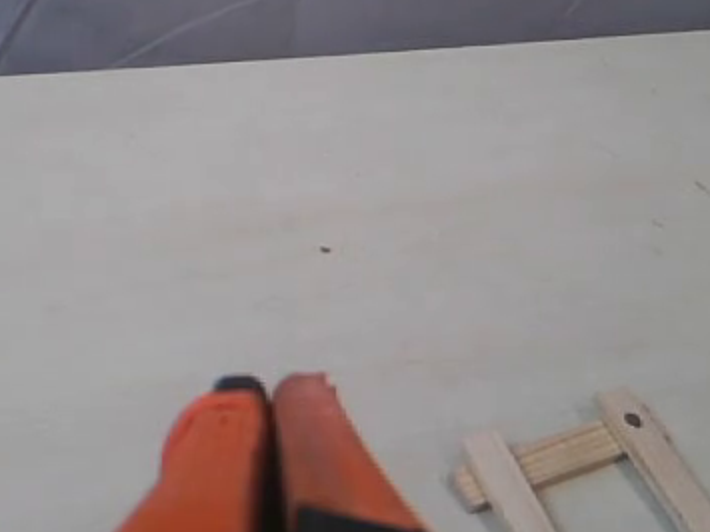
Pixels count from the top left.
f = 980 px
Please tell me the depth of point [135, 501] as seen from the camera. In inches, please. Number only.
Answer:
15.9
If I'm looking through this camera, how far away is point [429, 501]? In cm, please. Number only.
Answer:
43.1
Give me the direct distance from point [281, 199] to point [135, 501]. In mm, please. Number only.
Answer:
213
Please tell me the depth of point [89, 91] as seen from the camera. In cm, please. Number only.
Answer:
60.8
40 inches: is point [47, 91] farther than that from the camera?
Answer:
No
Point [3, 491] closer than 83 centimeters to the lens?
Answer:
Yes
